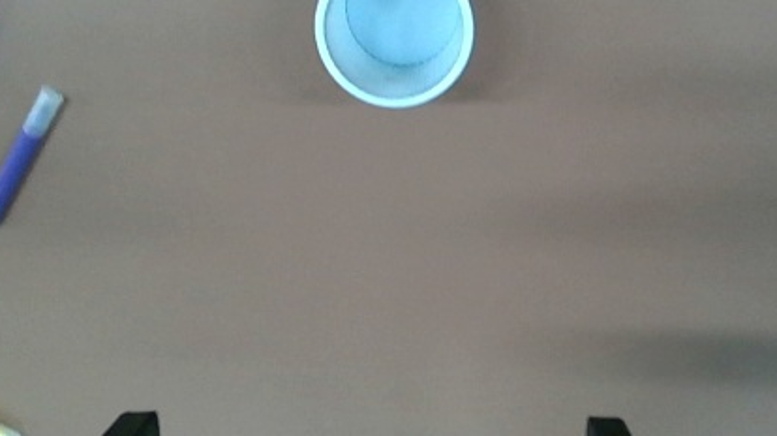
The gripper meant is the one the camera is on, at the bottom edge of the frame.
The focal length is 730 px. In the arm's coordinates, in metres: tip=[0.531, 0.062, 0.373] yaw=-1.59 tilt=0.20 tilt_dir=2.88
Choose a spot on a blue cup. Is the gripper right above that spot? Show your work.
Blue cup: at (393, 10)
Spot straight below the gripper: (432, 90)
Error right in the picture ≈ -0.026 m
Error up in the picture ≈ 0.058 m
Picture right, in the arm's axes = (cos(yaw), sin(yaw)) = (cos(-1.59), sin(-1.59)) = (-0.019, -1.000)
Picture up, in the arm's axes = (-sin(yaw), cos(yaw)) = (1.000, -0.019)
Move = error right × picture right + error up × picture up = -0.026 × (-0.019, -1.000) + 0.058 × (1.000, -0.019) = (0.058, 0.025) m
Target = tip + move = (0.531, 0.062) + (0.058, 0.025) = (0.589, 0.087) m
Length of the move = √(0.058² + 0.025²) = 0.063 m
Lined up (within 0.02 m)? 0.063 ≥ 0.02, so no
